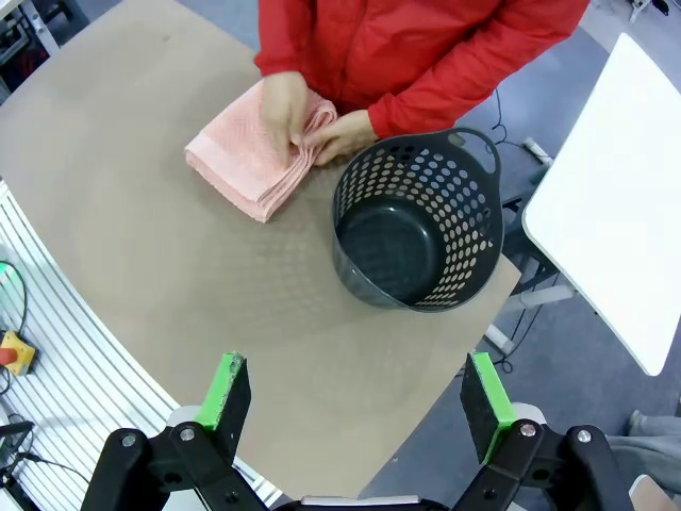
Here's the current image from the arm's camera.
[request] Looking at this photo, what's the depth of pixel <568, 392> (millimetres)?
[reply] 1651 mm.
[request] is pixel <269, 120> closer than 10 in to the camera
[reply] Nope.
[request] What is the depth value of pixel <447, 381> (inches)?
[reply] 25.8 in.
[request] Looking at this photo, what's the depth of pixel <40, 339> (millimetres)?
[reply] 683 mm.
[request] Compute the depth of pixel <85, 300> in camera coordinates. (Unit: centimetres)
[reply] 59.1 cm.
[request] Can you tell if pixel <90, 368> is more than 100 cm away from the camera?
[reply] Nope.
